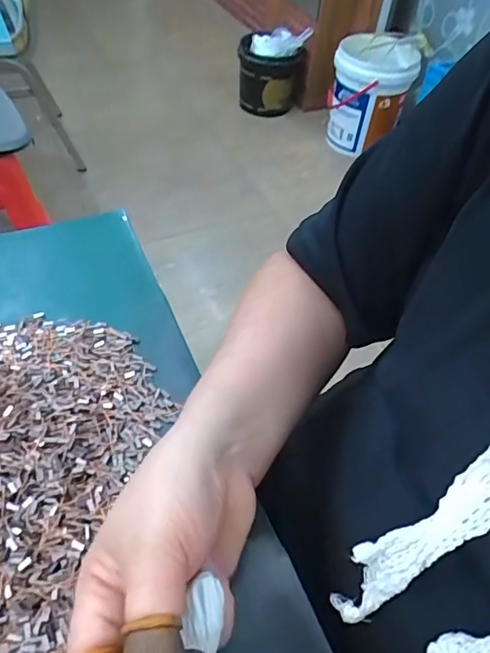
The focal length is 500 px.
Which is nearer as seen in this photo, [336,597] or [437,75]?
[336,597]

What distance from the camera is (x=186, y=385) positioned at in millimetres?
363

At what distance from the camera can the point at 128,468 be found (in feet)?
1.051

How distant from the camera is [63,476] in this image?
308 millimetres

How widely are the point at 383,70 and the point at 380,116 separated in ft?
0.462

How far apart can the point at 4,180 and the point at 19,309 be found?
89.7 centimetres

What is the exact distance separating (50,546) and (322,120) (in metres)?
1.939

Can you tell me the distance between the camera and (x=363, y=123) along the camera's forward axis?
1711 mm

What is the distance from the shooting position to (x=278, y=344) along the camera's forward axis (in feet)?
0.993

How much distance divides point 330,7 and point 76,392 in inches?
69.91

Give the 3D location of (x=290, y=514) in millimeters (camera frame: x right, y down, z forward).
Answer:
(30, 124, 327)

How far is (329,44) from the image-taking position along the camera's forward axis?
179.3cm

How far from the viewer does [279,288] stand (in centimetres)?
33.9

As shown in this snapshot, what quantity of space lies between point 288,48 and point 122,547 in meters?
1.881

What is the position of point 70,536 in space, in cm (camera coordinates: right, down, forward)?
(-10.0, 12.1, 28.5)

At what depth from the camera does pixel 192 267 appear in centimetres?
147.8

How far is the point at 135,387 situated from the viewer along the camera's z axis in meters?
0.357

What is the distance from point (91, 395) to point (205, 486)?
6.10 inches

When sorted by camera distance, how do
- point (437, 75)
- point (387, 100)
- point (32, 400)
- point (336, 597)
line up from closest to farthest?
1. point (336, 597)
2. point (32, 400)
3. point (437, 75)
4. point (387, 100)

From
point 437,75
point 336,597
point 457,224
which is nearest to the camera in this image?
point 457,224

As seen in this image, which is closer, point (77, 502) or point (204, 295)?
point (77, 502)

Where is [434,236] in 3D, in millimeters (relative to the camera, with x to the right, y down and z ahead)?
(97, -46, 254)

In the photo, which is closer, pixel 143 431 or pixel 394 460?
pixel 394 460
